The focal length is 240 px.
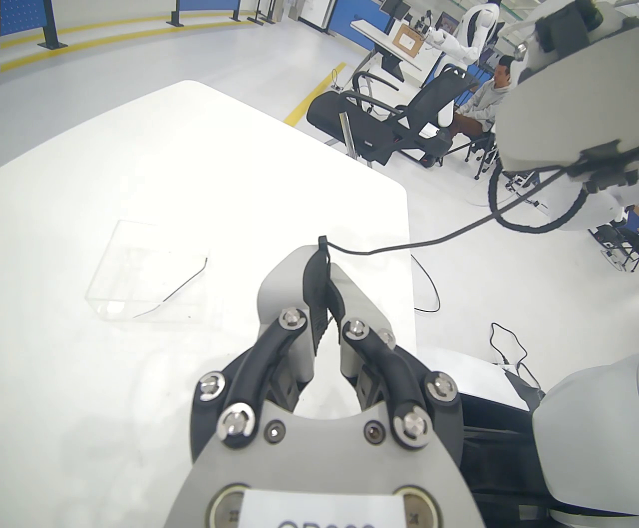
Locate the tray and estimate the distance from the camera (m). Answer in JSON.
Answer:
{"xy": [115, 260], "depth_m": 0.252}

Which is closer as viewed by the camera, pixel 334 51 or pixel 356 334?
pixel 356 334

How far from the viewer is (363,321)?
0.09 meters

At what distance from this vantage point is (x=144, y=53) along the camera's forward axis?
1.73 metres

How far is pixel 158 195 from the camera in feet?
1.06

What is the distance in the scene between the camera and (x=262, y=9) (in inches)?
132.74

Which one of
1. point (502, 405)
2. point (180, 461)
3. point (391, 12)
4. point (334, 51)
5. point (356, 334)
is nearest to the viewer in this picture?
point (356, 334)

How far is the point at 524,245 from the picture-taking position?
7.275ft

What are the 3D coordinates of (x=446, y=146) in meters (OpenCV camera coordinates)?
(1.124, -1.086, 2.169)

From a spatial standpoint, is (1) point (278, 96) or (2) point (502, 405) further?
(1) point (278, 96)

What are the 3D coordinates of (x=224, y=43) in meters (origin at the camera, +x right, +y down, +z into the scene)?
(-1.074, -2.361, 2.407)

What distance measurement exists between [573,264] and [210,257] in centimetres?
353.6

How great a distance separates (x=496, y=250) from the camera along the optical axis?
6.472 feet

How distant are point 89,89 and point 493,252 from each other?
304.8 cm

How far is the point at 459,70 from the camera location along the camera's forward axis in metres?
1.03

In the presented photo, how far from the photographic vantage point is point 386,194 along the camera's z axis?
0.56 meters

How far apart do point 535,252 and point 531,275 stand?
459mm

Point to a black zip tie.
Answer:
(323, 244)

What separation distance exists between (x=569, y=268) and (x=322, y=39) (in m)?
5.18
